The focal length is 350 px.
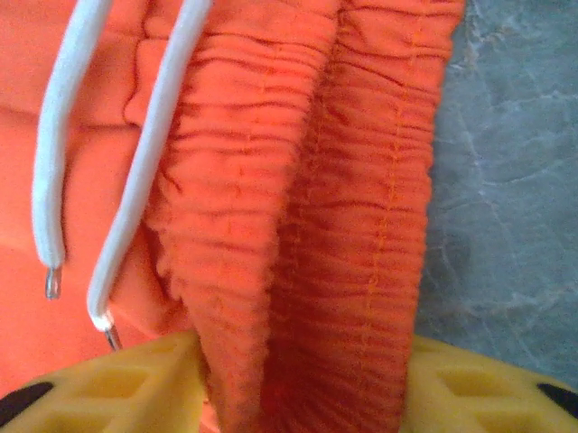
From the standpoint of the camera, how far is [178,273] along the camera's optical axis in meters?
0.081

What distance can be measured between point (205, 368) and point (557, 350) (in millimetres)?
93

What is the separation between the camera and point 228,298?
0.072 metres

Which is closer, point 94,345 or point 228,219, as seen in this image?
point 228,219

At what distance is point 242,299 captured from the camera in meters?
0.071

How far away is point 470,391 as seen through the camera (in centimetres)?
7.2

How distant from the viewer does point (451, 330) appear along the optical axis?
0.099m

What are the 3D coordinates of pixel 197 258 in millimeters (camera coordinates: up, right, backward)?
(-10, -21, -79)

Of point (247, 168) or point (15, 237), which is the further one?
point (15, 237)

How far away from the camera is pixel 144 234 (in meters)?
0.090

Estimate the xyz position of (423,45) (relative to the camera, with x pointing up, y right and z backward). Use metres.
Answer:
(0.040, 0.031, -0.082)

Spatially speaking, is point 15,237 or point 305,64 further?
point 15,237

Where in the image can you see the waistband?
[361, 180]

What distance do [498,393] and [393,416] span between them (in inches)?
0.86

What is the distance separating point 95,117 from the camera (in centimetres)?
8.5

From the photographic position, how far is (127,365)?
71mm

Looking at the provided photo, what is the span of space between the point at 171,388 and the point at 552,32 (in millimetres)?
115

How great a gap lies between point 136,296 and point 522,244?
3.98 inches
